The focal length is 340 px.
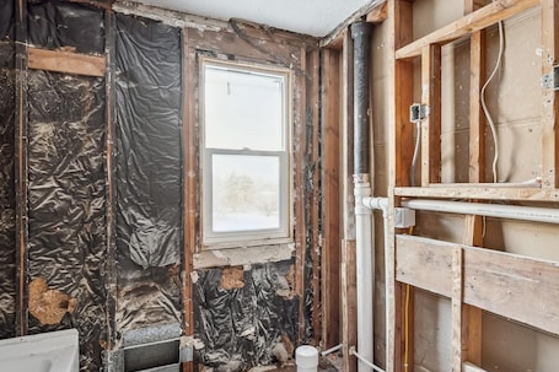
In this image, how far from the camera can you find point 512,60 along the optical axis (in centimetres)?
143

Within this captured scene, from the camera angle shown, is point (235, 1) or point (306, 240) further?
point (306, 240)

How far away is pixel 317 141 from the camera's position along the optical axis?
253 centimetres

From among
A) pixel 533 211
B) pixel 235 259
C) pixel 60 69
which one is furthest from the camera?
pixel 235 259

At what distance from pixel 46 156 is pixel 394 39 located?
198 cm

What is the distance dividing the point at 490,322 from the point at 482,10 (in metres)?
1.33

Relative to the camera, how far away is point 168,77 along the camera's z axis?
2114mm

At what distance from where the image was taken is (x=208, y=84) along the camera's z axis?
2266 mm

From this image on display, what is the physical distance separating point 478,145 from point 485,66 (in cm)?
35

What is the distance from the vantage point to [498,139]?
1490 mm

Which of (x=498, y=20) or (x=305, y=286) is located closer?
(x=498, y=20)

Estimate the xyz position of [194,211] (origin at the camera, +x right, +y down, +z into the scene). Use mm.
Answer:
(-533, 163, 2159)

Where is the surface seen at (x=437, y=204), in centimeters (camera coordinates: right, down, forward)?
(75, 9, 164)

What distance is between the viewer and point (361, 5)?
2.11 m

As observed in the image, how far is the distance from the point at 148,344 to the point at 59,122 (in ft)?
4.48

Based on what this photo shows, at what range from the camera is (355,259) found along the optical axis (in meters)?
2.25

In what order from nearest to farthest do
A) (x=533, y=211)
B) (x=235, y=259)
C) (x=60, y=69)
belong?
1. (x=533, y=211)
2. (x=60, y=69)
3. (x=235, y=259)

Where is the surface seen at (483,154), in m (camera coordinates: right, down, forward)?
(0.89, -0.14, 1.52)

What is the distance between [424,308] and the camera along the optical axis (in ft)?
6.07

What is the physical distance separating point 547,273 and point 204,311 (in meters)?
1.79

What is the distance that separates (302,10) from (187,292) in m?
1.90

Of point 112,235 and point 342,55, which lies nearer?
point 112,235

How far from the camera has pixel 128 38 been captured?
2.03 metres
